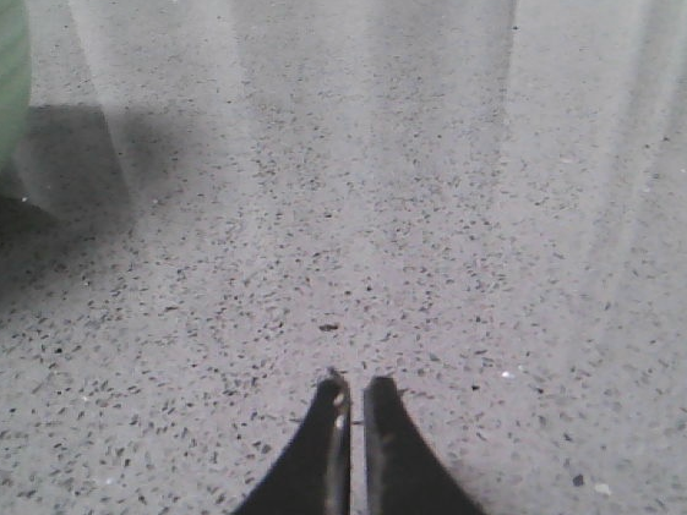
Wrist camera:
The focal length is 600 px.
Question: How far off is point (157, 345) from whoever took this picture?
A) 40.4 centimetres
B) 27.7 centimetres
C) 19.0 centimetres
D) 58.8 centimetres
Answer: C

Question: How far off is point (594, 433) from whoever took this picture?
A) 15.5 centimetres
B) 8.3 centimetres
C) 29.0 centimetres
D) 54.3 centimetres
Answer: A

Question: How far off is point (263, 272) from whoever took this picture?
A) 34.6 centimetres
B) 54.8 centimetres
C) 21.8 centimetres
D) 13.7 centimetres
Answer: C

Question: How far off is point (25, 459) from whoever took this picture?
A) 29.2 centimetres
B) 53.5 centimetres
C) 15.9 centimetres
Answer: C

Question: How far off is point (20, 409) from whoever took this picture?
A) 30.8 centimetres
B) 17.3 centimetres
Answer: B

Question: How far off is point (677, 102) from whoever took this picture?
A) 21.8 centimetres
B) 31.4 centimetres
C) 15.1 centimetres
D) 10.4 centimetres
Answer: B

